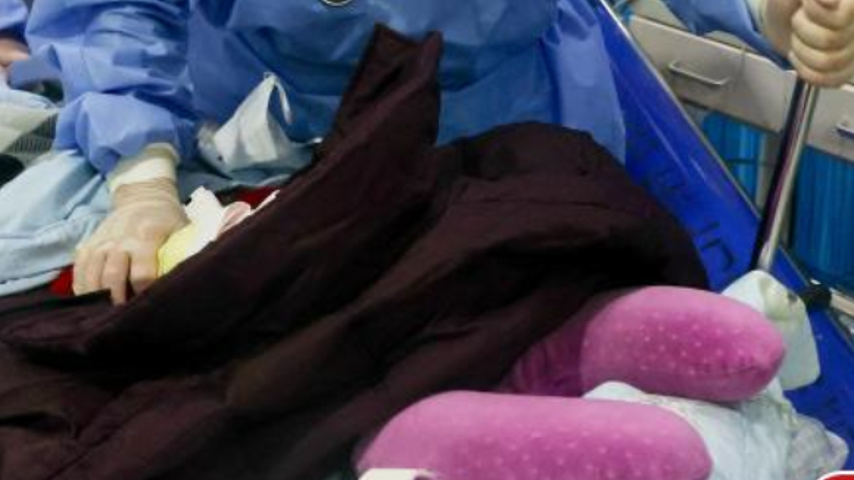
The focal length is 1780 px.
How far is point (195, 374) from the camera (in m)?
1.344
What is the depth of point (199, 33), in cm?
181.0
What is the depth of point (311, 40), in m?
1.700
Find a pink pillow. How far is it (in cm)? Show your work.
Location: (542, 461)
Opposite edges: (361, 455), (711, 468)
Size in pixels = sqrt((711 - 361)^2 + (468 - 455)^2) = 350 px
Real size ≈ 24.3 cm
Distance from the camera = focal length * real size / size in pixels = 1780 * 24.3 / 350 = 123.6 cm
